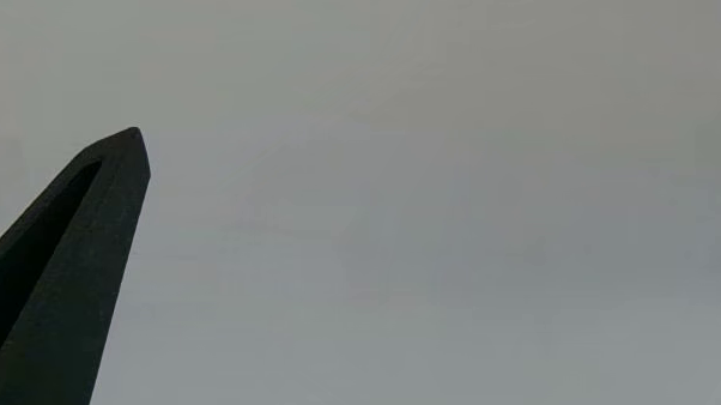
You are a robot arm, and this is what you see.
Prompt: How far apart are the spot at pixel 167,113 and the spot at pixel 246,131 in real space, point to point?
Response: 53 millimeters

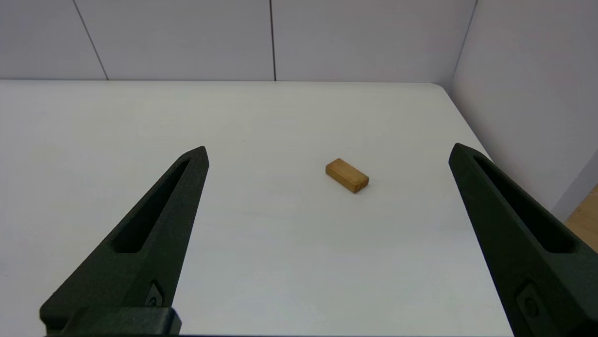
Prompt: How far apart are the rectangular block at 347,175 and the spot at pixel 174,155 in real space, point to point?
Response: 272 millimeters

